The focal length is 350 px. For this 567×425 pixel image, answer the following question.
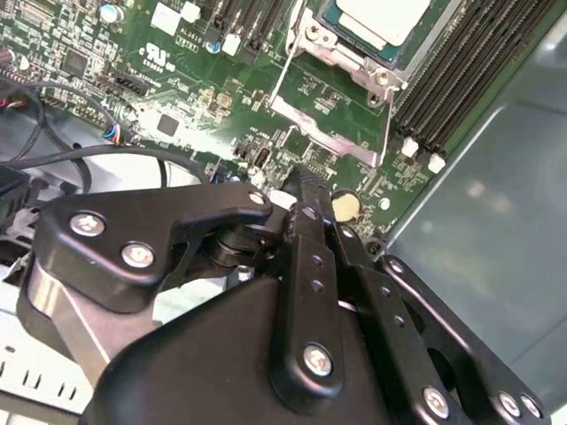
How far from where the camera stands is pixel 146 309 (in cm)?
7.0

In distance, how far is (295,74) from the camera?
200mm

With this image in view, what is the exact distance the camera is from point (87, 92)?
20.2 cm

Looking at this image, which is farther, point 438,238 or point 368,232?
point 368,232

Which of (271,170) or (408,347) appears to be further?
(271,170)

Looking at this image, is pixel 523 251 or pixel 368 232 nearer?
pixel 523 251

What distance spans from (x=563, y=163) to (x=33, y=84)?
0.273 metres

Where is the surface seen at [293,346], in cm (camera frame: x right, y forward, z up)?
(0.2, 6.2, -2.4)

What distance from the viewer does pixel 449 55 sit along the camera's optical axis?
0.643ft

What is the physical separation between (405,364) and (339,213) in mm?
165

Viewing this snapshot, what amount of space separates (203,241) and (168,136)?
12.6 centimetres

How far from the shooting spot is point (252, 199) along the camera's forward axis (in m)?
0.114

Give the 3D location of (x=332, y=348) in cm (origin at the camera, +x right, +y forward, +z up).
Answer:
(1.0, 6.6, -2.6)

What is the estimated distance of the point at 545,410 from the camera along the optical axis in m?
0.085

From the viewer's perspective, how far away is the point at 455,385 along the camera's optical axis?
0.093 metres

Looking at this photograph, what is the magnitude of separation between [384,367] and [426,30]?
18.4 centimetres

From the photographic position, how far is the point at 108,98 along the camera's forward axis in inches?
8.02

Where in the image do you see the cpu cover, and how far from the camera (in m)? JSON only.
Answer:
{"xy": [358, 59], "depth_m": 0.192}
